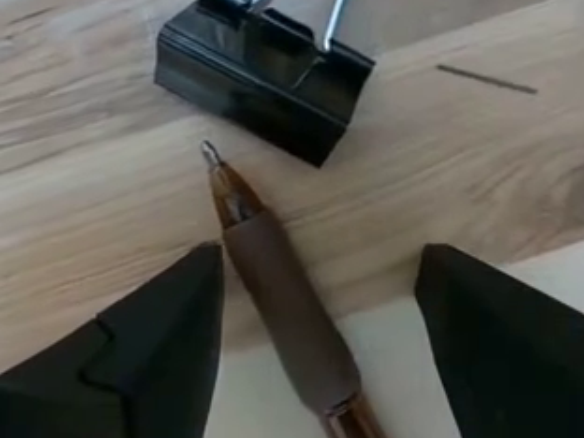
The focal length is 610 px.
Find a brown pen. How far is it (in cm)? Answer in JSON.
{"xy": [289, 317], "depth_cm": 10.2}
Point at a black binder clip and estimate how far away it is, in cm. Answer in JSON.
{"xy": [261, 58], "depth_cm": 9.6}
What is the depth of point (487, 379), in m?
0.082
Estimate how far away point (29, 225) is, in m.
0.105
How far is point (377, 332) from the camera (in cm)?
10.6
